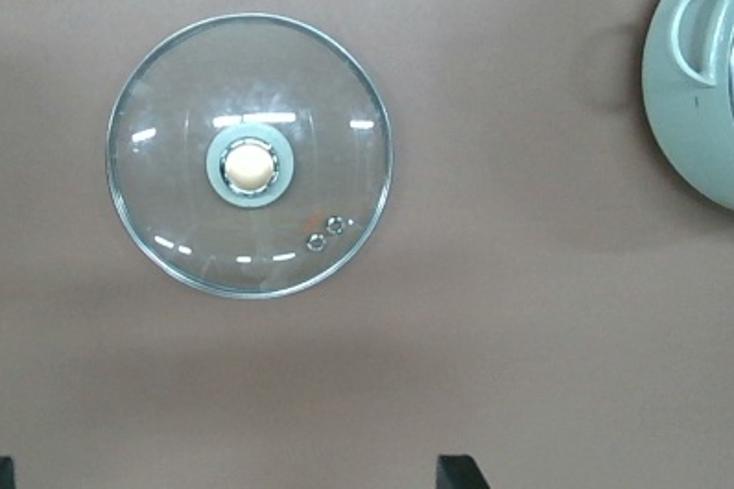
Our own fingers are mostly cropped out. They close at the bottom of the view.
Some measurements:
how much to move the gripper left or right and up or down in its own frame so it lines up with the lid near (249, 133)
0.3 inches to the left, 3.2 inches up
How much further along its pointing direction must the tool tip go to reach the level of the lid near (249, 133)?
16.2 inches
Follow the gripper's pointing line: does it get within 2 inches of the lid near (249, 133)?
No
